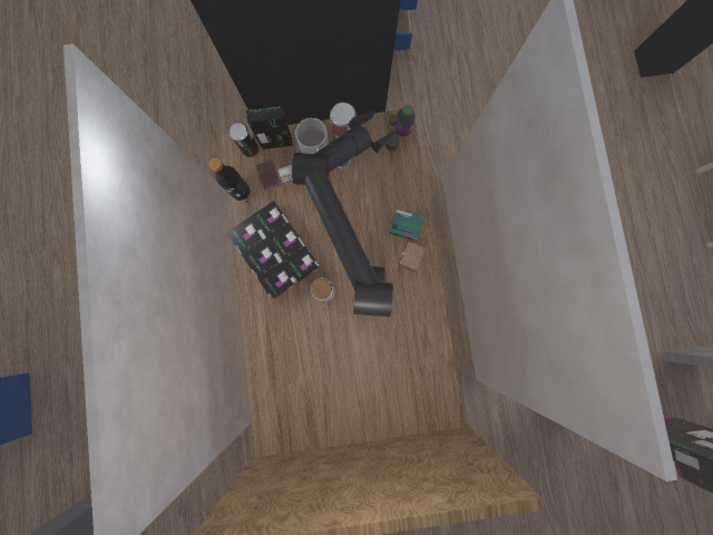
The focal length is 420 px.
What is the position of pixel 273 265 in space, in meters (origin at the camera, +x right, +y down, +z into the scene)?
(-0.238, -0.005, 1.202)

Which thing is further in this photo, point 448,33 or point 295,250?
point 448,33

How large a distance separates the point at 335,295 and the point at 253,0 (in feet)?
3.003

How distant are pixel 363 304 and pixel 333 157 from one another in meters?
0.343

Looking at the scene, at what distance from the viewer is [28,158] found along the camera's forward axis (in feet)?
6.987

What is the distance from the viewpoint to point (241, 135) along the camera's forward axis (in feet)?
3.827

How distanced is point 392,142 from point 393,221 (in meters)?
0.240

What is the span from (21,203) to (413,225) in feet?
6.716

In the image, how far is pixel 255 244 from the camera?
1209mm

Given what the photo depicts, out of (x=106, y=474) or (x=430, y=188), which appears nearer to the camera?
(x=106, y=474)

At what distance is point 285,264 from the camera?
1202 mm

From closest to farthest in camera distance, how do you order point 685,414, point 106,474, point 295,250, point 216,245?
point 106,474 → point 295,250 → point 216,245 → point 685,414

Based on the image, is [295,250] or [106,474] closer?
[106,474]

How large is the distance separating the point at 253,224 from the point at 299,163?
385mm

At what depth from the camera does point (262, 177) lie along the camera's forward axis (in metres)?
1.290

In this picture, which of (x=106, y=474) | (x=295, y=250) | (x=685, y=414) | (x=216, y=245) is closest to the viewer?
(x=106, y=474)

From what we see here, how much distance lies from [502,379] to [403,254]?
74.5 centimetres

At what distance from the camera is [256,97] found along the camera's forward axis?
5.829ft

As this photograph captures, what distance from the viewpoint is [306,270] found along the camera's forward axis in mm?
1200

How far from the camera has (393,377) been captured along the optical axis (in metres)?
1.220

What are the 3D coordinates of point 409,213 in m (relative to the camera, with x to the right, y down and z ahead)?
(0.158, -0.161, 1.250)

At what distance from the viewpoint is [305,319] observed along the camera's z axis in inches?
48.83

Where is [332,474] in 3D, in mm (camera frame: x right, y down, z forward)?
(-56, 484, 983)
